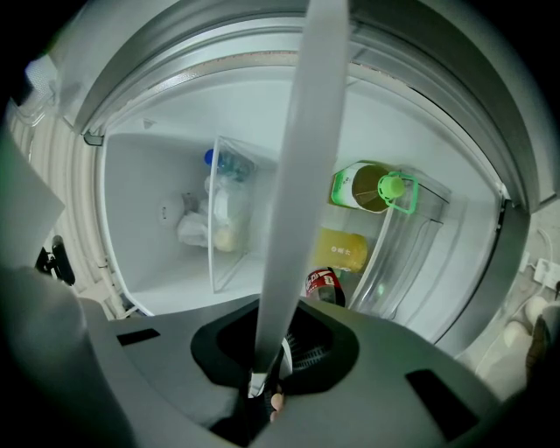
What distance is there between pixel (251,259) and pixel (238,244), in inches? 4.6 inches
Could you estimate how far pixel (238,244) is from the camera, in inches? The camera is 19.2 inches from pixel (238,244).
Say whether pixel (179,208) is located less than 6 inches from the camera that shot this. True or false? False
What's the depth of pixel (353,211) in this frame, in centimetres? Roughly 41.8 centimetres.
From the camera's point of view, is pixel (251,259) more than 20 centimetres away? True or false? True
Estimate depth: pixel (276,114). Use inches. Close to 5.5 inches.
